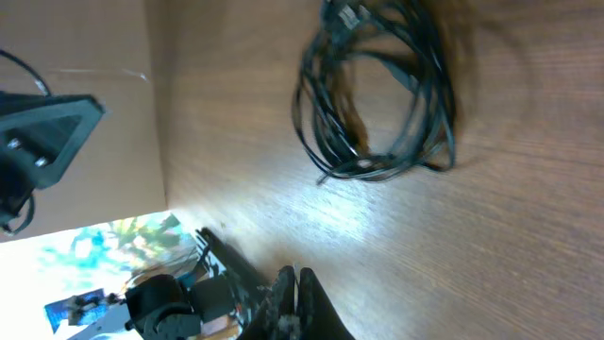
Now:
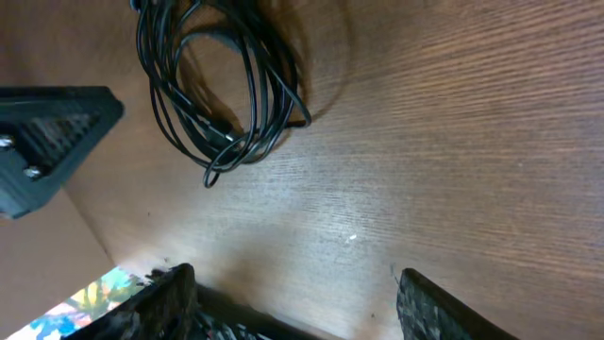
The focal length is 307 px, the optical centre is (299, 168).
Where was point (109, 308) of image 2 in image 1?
[135, 240]
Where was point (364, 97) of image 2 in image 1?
[513, 169]
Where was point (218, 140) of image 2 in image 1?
[342, 148]
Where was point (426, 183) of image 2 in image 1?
[541, 268]
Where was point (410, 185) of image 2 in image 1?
[522, 263]
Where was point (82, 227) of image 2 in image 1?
[157, 165]
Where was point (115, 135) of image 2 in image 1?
[234, 104]
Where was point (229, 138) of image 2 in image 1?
[353, 150]
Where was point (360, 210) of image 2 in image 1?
[454, 263]
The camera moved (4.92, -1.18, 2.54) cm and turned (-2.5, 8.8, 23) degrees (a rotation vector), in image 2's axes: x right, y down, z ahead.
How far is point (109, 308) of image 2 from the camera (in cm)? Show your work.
Same point in image 1: (135, 240)
Lens distortion: small
Without the rotation = (135, 240) rotated by (2.5, -8.8, -23) degrees = (116, 305)
Disparity in x = 116 − 109 = 7 px, too small to triangulate
Estimated depth ≈ 246.1 cm
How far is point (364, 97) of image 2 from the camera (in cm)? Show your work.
Same point in image 1: (513, 169)
Lens distortion: small
Without the rotation = (513, 169) rotated by (2.5, -8.8, -23) degrees = (434, 88)
Disparity in x = 434 − 364 = 70 px
Pixels from centre = 434 − 299 = 135 px
Depth = (focal length × move right − pixels from centre × move ahead) ÷ disparity = (307 × 4.92 − 135 × 2.54) ÷ 70 = (1510.44 − 342.9) ÷ 70 = 1167.54 ÷ 70 = 16.7 cm
